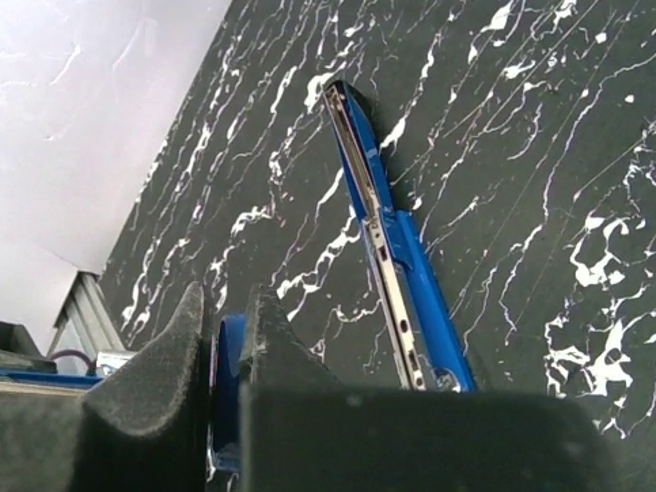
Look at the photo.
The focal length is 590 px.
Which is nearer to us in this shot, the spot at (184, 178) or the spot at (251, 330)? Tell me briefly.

The spot at (251, 330), it seems.

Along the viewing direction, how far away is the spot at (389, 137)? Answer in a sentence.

That's 47.3 cm.

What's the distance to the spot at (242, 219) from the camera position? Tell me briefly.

Depth: 58.6 cm.

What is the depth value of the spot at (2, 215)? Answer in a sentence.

It's roughly 72.5 cm from the lens.

